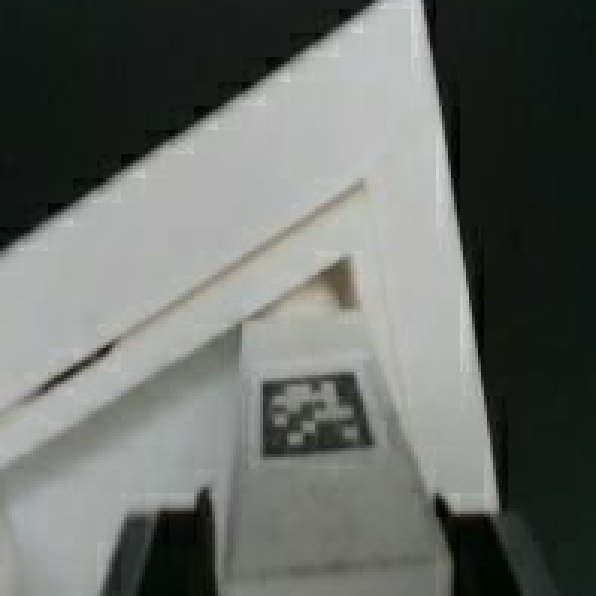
[INFO] the spot at (591, 494) camera range: 170 millimetres
[INFO] the spot at (422, 192) distance from the spot at (298, 279): 34 millimetres
[INFO] the spot at (249, 43) depth (from camera): 140 millimetres
[INFO] the spot at (201, 183)/the spot at (34, 201) farther from lens: The spot at (34, 201)
